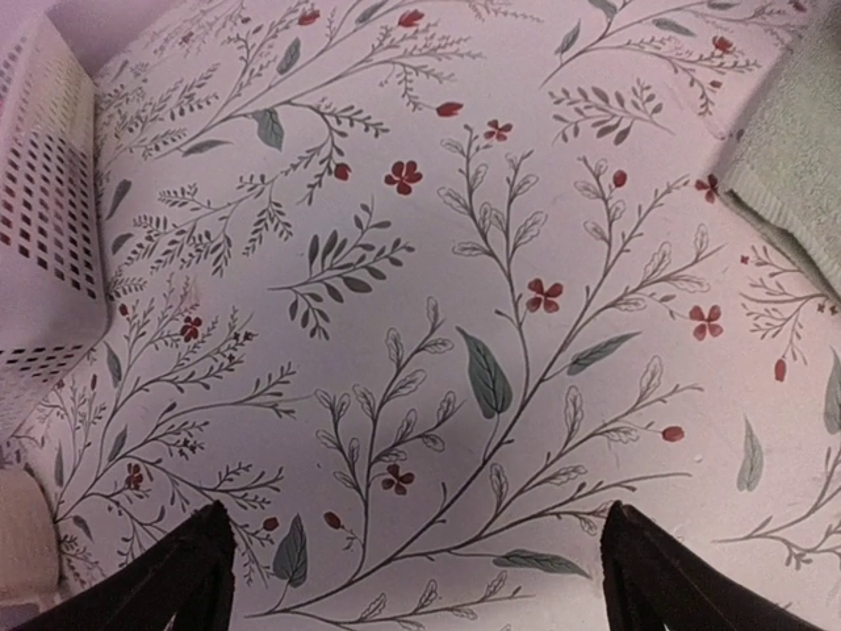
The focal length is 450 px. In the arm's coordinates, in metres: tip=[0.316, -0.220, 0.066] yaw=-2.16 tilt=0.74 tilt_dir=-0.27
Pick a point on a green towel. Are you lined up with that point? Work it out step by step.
Green towel: at (781, 183)
Where the gripper would land if lowered straight down: (465, 495)
Gap right in the picture ≈ 0.134 m
Gap up in the picture ≈ 0.107 m
Picture right, in the arm's axes = (cos(yaw), sin(yaw)) = (cos(-2.16), sin(-2.16)) = (-0.556, -0.831)
Picture up, in the arm's axes = (-sin(yaw), cos(yaw)) = (0.831, -0.556)
Move = gap right × picture right + gap up × picture up = 0.134 × (-0.556, -0.831) + 0.107 × (0.831, -0.556) = (0.014, -0.171) m
New position = tip + move = (0.316, -0.220) + (0.014, -0.171) = (0.330, -0.391) m
Length of the move = √(0.014² + (-0.171)²) = 0.172 m
Lined up (within 0.02 m)? 0.172 ≥ 0.02, so no
